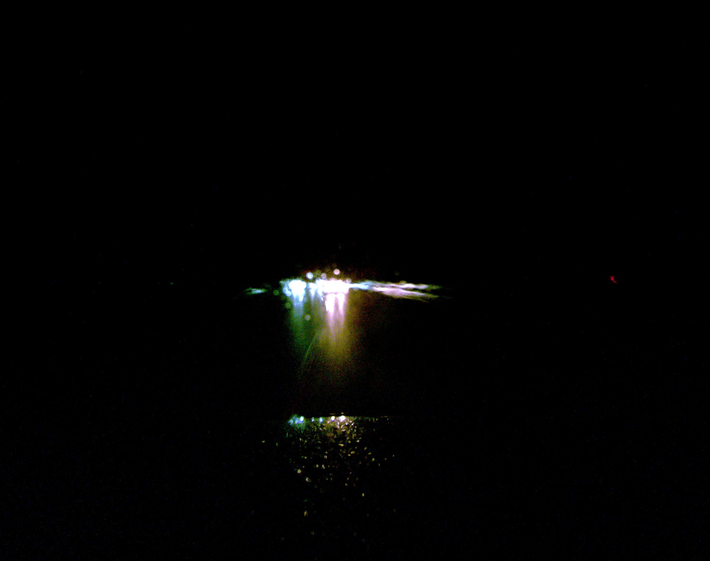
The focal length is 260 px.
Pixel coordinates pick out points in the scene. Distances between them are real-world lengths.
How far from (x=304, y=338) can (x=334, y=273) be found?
214 ft

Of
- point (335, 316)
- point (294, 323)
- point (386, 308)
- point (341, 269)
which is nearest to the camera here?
point (294, 323)

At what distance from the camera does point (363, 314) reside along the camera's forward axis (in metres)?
12.2

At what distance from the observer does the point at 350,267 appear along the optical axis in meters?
70.9

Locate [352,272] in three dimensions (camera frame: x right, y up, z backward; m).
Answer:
(-0.60, 1.95, -62.18)

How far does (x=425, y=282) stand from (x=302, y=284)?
3656 centimetres

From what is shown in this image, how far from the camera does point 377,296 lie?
22.0m

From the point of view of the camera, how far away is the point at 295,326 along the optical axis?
33.3 ft

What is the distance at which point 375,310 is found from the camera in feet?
43.6

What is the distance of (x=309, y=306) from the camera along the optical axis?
675 inches

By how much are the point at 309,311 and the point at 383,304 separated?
455cm

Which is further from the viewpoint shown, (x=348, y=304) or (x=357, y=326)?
(x=348, y=304)

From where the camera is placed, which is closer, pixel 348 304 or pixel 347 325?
pixel 347 325

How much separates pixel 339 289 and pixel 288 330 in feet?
79.5

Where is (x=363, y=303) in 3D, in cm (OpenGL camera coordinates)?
(59, -152, -1735)

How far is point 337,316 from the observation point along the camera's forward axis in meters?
11.9

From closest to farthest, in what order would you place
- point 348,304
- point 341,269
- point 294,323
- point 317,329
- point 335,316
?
point 317,329, point 294,323, point 335,316, point 348,304, point 341,269

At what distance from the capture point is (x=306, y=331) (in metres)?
8.78

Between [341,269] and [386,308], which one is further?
[341,269]

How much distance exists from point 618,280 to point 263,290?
76.2 m

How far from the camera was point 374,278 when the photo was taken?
137 ft

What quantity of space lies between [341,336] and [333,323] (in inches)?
94.3

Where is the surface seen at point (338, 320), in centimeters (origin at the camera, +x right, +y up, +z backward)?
(-66, -165, -1057)
